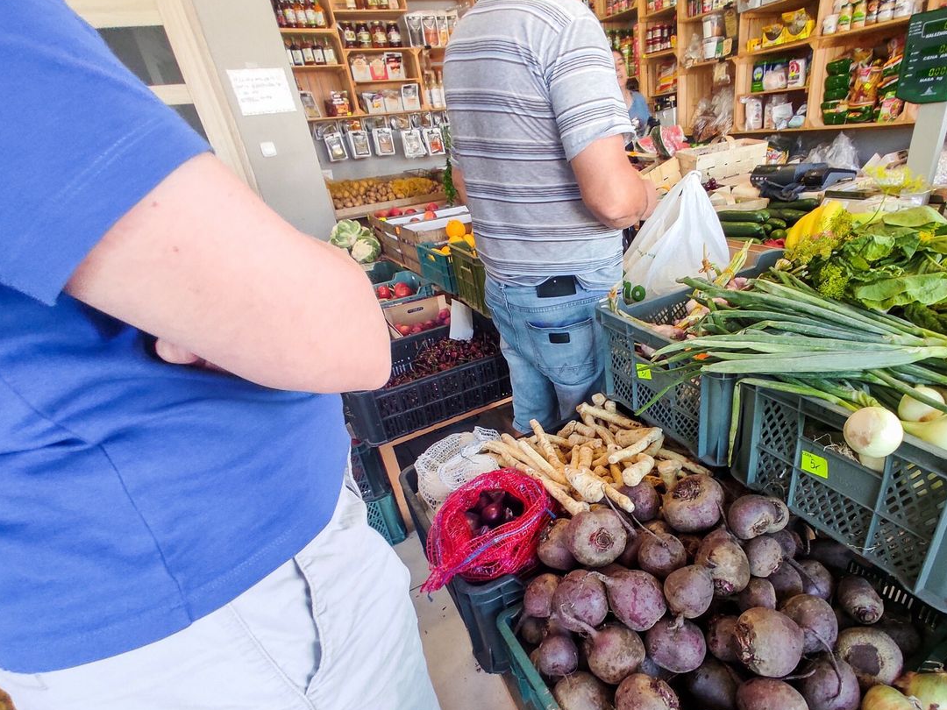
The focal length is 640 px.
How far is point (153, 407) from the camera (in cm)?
53.3
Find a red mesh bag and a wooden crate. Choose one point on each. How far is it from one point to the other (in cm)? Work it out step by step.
Red mesh bag: pixel (493, 543), depth ≈ 90.2 cm
Wooden crate: pixel (724, 159), depth ≈ 215.8 cm
Gap in the image plane ≈ 122.0 cm
Depth gap = 215.8 - 90.2 = 125.6 cm
Total distance = √(gap in the image plane² + depth gap²) = √(122.0² + 125.6²) = 175.1 cm
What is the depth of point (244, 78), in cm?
289.0
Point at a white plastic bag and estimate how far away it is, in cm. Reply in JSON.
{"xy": [674, 241], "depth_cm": 130.0}
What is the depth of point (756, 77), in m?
3.133
